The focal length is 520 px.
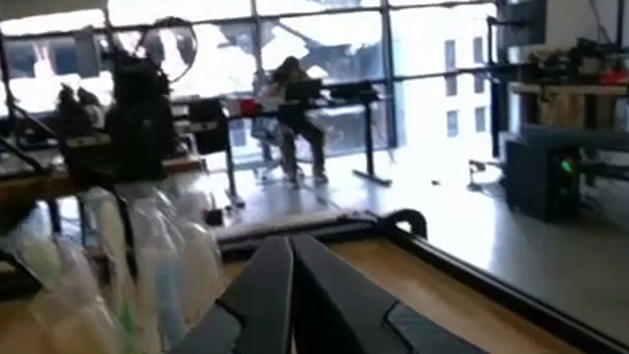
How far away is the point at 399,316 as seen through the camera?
0.241 feet

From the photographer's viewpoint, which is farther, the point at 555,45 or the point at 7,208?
the point at 555,45

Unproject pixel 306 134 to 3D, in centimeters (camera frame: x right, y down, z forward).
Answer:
(-8.3, -37.0, 458.4)

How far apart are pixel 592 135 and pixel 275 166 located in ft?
7.735

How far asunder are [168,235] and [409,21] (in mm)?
4872

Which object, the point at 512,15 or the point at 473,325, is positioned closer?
the point at 473,325

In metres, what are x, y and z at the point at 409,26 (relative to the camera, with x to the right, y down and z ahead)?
(0.849, -1.375, 4.929)

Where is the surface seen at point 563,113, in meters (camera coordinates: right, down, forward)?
(1.649, -0.426, 3.729)

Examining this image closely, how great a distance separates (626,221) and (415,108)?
2.140 m

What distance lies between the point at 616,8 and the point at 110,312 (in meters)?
4.440

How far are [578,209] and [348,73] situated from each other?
2.270 metres

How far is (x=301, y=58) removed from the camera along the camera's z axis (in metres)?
4.728

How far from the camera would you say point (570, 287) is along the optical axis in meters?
2.477

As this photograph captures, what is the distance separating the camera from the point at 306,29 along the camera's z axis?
185.26 inches

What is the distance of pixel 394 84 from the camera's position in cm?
493.3

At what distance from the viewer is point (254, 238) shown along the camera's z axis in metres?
0.796

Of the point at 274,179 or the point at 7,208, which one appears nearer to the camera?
the point at 7,208

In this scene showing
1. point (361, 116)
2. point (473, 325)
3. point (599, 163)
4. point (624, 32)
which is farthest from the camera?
point (361, 116)

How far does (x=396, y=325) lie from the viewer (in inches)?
2.78

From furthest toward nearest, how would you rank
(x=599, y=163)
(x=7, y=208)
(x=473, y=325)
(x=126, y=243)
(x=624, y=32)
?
(x=624, y=32)
(x=599, y=163)
(x=7, y=208)
(x=473, y=325)
(x=126, y=243)

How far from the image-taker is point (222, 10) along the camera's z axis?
14.748 ft

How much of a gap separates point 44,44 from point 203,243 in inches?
170.36

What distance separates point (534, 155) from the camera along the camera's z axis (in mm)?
3377
